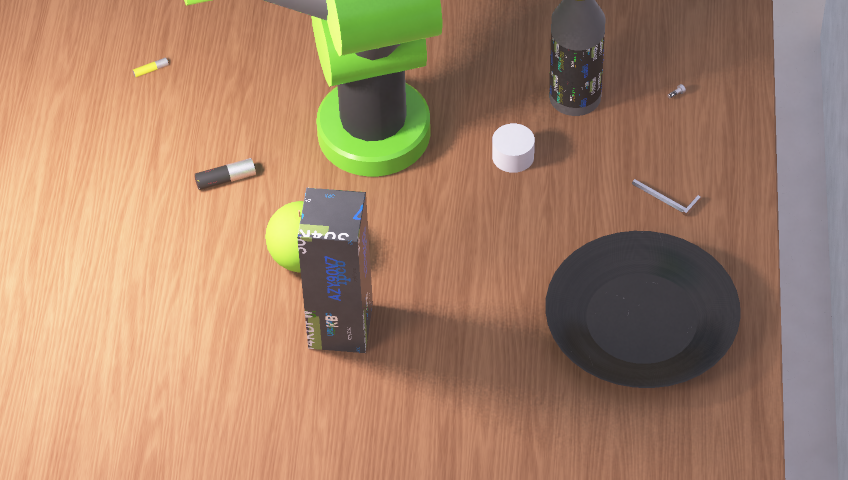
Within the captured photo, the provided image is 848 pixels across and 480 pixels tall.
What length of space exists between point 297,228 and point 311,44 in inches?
13.94

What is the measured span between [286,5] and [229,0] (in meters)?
0.359

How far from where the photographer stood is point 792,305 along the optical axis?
3.786 m

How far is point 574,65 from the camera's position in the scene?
292.4 centimetres

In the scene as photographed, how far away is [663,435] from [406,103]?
21.06 inches

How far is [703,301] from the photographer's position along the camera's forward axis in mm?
2813

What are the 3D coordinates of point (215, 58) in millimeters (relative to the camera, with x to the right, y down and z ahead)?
(-257, -224, 3065)

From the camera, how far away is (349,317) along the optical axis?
107.72 inches

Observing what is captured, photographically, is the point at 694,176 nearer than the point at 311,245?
No

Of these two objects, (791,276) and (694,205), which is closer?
(694,205)

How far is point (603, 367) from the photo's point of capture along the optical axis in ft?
9.028

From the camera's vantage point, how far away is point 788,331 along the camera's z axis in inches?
147.89

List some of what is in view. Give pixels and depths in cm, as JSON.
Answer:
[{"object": "battery", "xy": [150, 67], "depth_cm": 304.6}, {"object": "plate", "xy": [642, 309], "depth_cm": 281.3}]

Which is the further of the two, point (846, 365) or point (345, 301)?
point (846, 365)

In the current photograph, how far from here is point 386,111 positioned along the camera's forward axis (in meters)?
2.897

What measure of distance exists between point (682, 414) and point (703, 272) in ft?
0.612

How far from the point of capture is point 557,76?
295.4cm

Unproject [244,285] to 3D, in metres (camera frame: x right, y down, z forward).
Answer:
(-0.206, 0.052, 2.850)
